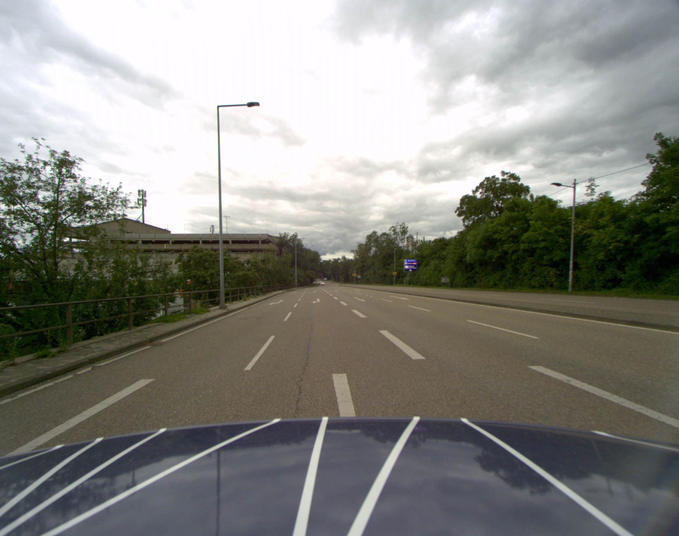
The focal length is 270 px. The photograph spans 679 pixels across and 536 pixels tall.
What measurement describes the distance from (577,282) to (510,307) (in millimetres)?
12191

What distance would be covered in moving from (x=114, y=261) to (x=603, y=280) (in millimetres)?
26512

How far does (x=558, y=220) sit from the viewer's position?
21190 mm

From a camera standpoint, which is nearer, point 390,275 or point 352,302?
point 352,302

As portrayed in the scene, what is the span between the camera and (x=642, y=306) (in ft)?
42.9

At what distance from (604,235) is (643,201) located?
3352 mm

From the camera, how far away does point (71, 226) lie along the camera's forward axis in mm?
7612

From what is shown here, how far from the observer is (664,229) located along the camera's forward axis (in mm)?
15268

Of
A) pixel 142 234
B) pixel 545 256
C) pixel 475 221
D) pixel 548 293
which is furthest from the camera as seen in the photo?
pixel 142 234

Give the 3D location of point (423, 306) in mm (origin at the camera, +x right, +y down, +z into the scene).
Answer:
(4775, 2262, 15606)

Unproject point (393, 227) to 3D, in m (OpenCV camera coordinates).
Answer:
(12.95, -9.64, 67.30)

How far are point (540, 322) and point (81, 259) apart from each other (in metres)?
16.1

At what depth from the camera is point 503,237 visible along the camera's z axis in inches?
1001

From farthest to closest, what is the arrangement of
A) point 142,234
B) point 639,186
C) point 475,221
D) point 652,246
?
1. point 142,234
2. point 475,221
3. point 639,186
4. point 652,246

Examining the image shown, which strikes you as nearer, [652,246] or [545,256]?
[652,246]

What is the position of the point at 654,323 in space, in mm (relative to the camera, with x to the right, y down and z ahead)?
(9159, 1633, 8289)

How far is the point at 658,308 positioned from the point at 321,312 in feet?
48.4

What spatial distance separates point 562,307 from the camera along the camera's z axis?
43.9 feet

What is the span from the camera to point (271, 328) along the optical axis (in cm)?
973

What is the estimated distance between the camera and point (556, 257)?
2133 centimetres

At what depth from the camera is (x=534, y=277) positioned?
24032 millimetres

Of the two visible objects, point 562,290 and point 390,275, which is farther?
point 390,275

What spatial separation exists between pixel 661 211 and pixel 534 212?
725 centimetres
